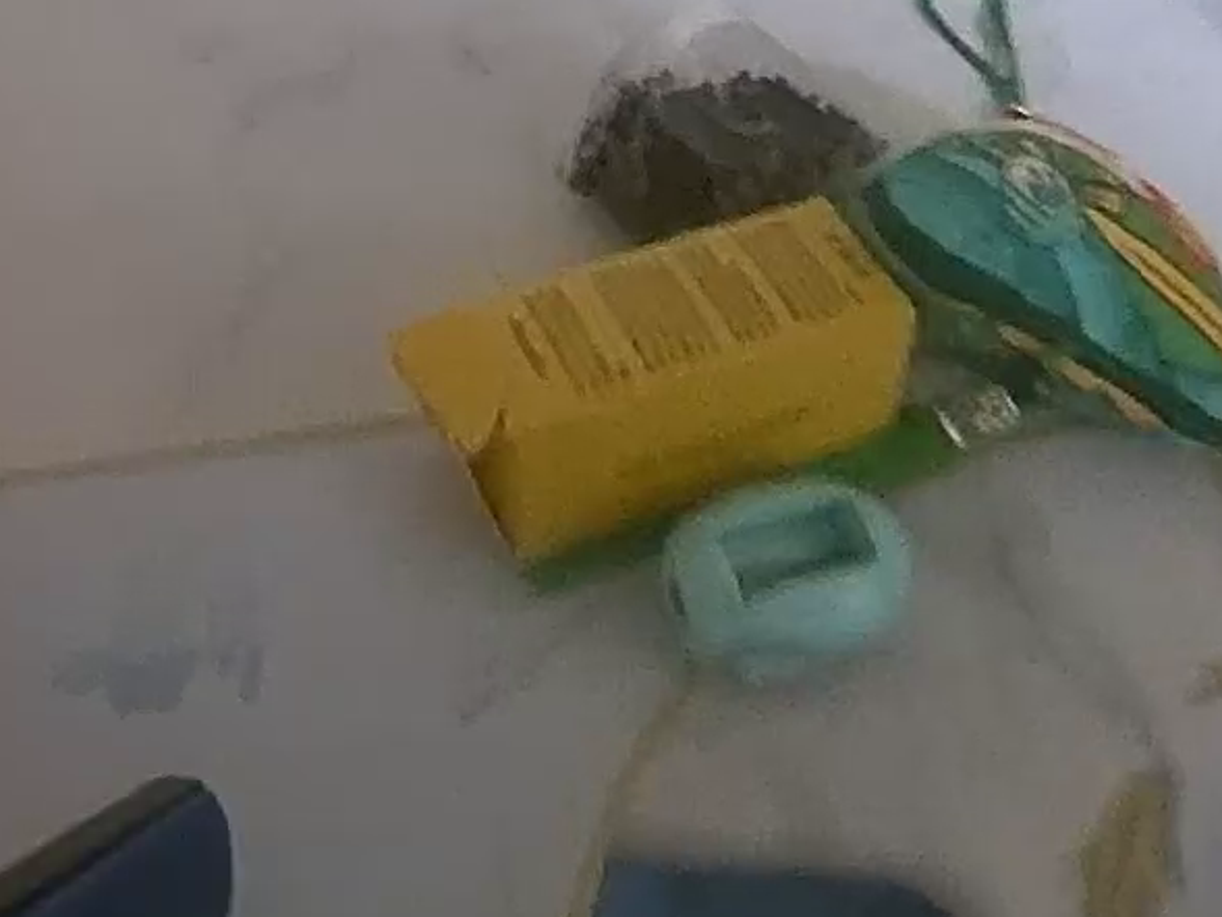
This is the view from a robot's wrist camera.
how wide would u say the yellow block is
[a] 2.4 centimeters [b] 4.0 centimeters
[b]
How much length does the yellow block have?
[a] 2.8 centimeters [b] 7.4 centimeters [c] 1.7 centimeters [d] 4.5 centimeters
[b]
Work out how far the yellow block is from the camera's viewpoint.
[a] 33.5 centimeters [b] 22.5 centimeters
[b]
